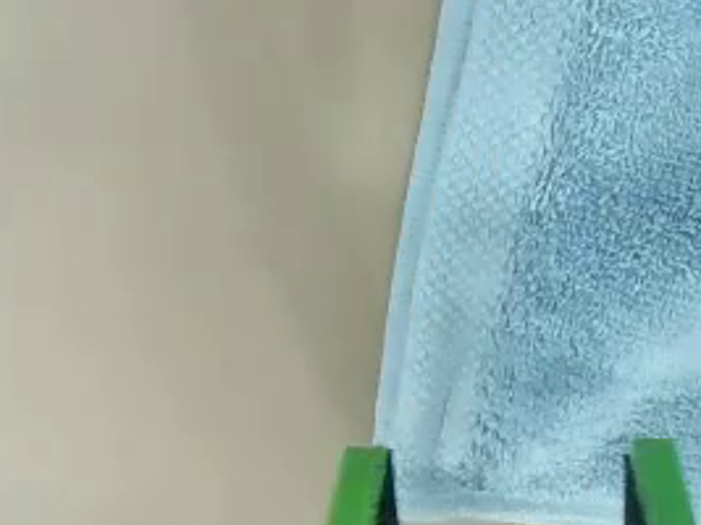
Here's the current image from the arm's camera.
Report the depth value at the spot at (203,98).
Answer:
19.7 centimetres
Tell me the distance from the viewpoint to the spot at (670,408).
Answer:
19.6 centimetres
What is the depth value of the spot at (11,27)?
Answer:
20.1 centimetres
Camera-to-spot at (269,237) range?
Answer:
20.3 centimetres
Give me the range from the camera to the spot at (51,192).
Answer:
21.1 centimetres
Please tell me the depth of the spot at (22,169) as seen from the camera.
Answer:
21.1 centimetres
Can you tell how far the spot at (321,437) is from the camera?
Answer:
21.6 centimetres
